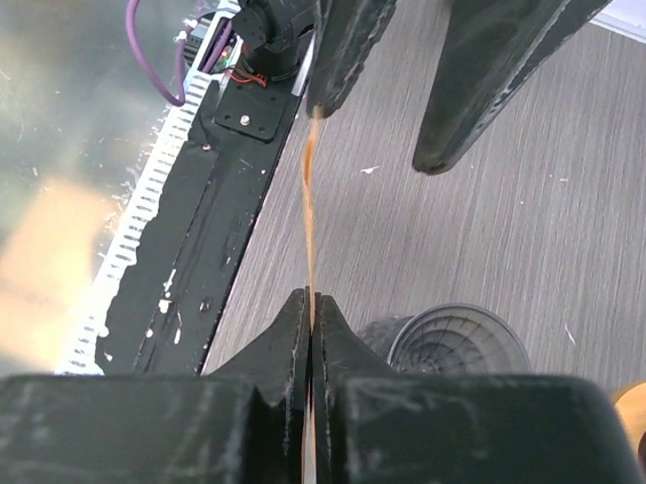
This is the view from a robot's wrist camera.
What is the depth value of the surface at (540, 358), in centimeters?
49.0
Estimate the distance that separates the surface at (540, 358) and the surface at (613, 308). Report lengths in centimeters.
11.4
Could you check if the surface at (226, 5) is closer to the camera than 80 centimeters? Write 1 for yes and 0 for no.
1
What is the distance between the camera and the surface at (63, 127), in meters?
0.476
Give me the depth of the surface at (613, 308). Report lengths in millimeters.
516
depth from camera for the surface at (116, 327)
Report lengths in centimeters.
43.6
